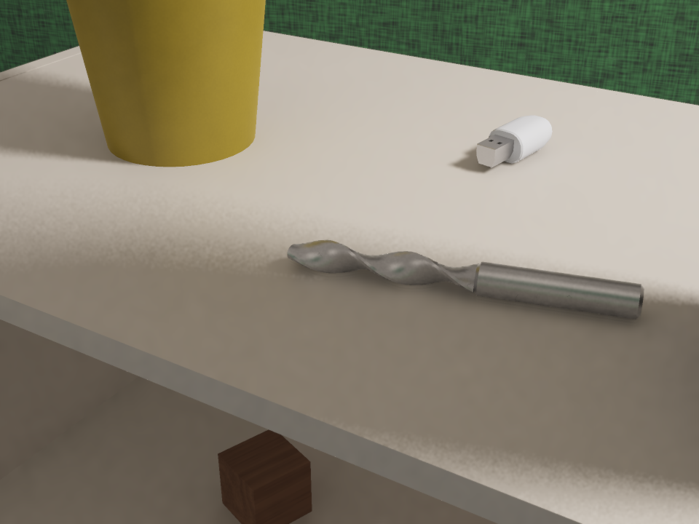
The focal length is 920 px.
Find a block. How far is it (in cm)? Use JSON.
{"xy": [266, 480], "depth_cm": 43.2}
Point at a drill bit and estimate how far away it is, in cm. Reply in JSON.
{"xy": [481, 279], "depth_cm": 24.8}
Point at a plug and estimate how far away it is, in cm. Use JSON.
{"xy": [514, 140], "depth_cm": 32.8}
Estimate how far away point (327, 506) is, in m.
0.463
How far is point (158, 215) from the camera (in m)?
0.298
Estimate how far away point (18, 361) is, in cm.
47.0
